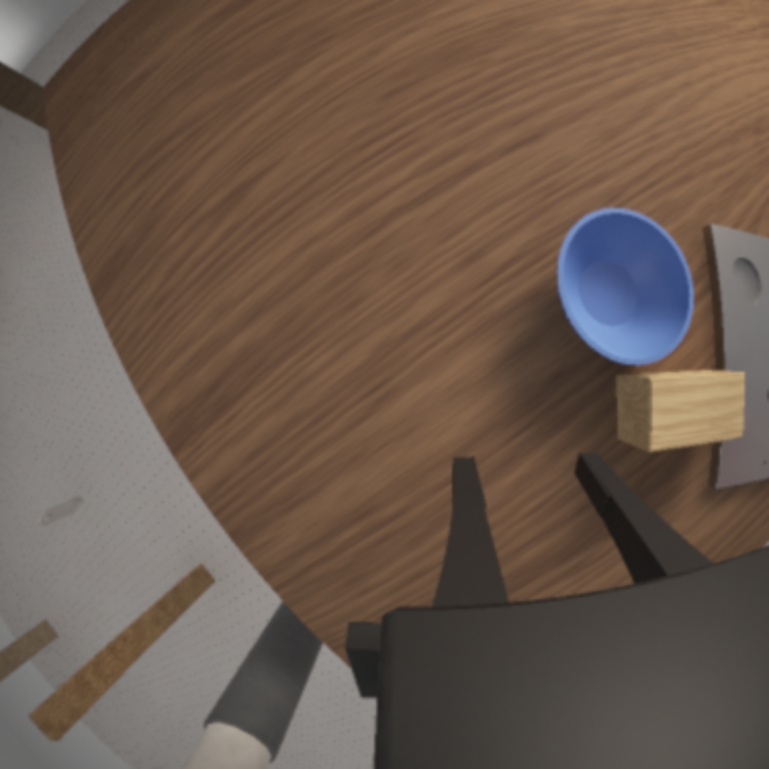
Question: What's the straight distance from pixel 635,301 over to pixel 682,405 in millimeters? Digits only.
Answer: 76

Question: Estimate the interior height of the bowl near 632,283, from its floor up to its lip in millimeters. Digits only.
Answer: 32

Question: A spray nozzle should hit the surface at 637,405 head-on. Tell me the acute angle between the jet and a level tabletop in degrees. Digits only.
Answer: 0

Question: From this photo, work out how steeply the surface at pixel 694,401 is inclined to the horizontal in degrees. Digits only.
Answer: 0

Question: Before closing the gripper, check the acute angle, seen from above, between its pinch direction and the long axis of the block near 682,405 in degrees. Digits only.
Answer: 4

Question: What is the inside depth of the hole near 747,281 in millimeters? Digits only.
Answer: 6

